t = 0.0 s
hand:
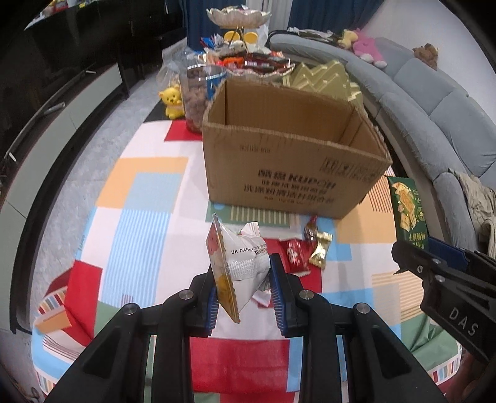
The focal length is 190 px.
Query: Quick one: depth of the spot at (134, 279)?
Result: 24.1 cm
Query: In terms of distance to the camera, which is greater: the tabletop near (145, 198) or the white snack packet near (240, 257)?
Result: the tabletop
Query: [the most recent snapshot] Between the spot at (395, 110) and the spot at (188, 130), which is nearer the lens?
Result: the spot at (188, 130)
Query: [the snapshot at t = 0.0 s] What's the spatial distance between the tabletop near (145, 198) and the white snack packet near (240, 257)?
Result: 28.9 cm
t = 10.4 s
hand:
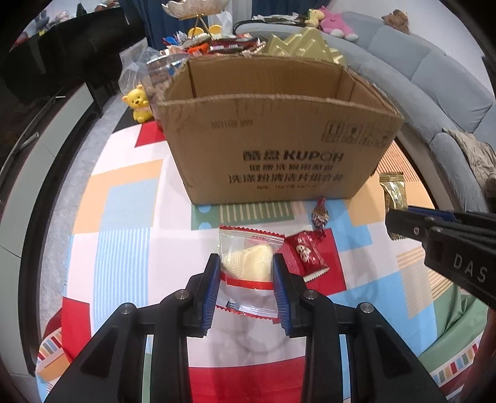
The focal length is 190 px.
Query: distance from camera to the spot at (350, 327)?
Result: 6.1 cm
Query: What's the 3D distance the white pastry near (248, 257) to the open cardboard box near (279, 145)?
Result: 10.4 cm
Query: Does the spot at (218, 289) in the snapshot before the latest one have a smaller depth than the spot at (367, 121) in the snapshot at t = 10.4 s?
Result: yep
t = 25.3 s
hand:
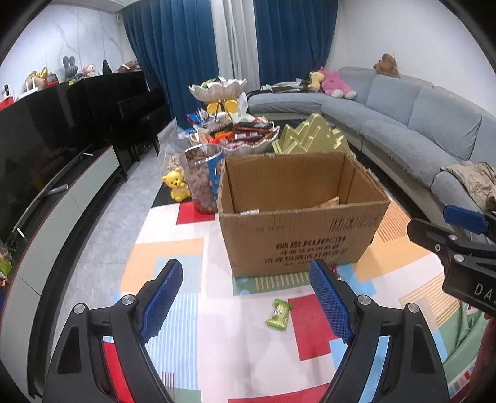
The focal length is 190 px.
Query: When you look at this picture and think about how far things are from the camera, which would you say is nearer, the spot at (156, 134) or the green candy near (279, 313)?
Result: the green candy near (279, 313)
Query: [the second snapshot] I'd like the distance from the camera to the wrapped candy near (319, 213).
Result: 23.3 cm
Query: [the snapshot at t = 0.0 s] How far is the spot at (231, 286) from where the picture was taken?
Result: 8.2 cm
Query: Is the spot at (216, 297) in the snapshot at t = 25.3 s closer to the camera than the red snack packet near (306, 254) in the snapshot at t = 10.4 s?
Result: nope
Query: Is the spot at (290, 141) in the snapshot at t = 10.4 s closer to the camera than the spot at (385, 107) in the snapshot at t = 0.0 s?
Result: yep
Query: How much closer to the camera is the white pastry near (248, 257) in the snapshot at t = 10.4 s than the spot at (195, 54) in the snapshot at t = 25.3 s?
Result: 169.2 cm
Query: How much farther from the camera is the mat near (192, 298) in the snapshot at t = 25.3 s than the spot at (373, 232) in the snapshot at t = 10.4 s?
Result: 5.9 cm
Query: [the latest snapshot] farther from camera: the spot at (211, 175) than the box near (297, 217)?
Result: yep
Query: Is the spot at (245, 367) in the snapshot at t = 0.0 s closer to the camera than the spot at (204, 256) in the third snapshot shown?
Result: yep
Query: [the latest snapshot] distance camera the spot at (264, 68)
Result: 209.7 cm
